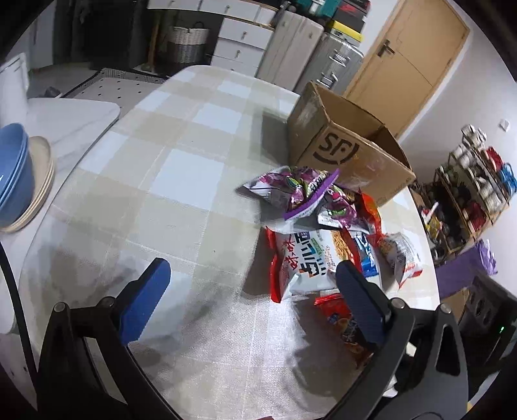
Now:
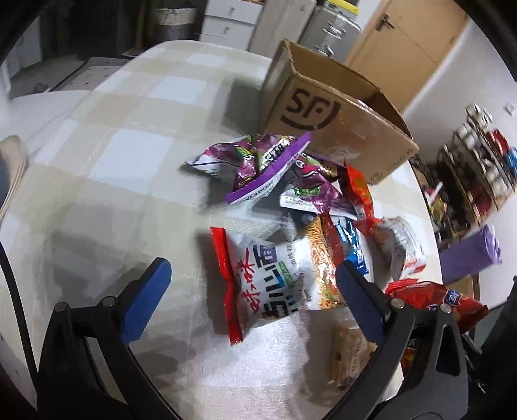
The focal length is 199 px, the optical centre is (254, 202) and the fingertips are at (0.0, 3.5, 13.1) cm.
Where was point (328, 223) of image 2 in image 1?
[347, 235]
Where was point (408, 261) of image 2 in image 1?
[408, 265]
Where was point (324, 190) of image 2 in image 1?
[347, 212]
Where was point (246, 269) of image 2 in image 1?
[292, 260]
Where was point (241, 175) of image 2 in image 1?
[293, 200]
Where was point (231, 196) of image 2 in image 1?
[286, 216]
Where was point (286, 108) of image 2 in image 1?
[318, 147]
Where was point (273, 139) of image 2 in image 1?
[314, 173]
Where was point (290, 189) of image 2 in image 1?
[324, 210]
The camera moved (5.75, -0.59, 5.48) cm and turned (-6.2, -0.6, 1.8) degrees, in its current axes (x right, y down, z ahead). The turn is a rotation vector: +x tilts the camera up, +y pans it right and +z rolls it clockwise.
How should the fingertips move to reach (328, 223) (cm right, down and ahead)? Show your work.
In image 1: (347, 235)
Lens distortion: too large to triangulate
Depth by eye ≈ 19.1 cm
Right of the camera ≈ 7.5 cm
Down from the camera ≈ 2.1 cm
From the fingertips = (right, down, depth) − fingertips = (7.5, 2.1, 19.1) − (0.0, 3.5, 13.1) = (7.5, -1.4, 6.0) cm
Would closing now pinch that exact spot? no
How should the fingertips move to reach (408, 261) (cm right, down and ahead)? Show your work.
In image 1: (408, 265)
Lens distortion: too large to triangulate
Depth by eye ≈ 19.2 cm
Right of the camera ≈ 20.2 cm
Down from the camera ≈ 7.7 cm
From the fingertips = (right, down, depth) − fingertips = (20.2, 7.7, 19.2) − (0.0, 3.5, 13.1) = (20.2, 4.2, 6.1) cm
Would closing now pinch that exact spot? no
